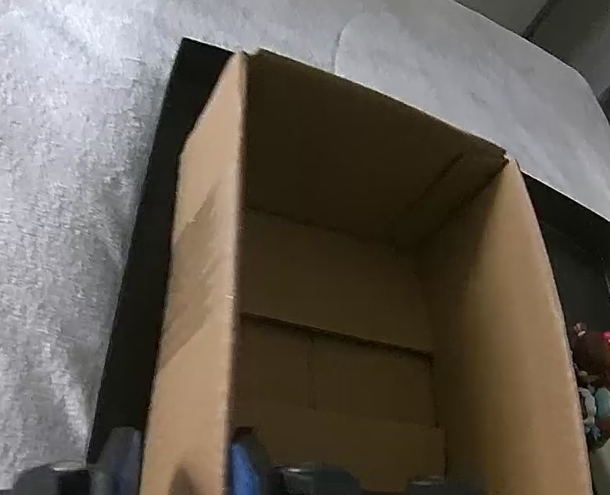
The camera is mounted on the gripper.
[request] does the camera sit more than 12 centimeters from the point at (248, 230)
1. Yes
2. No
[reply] 1.
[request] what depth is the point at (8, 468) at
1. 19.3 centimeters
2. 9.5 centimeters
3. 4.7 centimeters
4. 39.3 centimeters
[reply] 1.
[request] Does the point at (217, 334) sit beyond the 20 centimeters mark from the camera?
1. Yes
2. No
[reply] 2.
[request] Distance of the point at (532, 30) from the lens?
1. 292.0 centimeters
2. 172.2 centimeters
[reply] 2.
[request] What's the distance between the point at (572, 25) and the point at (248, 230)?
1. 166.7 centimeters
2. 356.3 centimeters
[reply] 1.
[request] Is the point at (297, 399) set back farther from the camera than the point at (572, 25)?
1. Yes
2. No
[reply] 2.
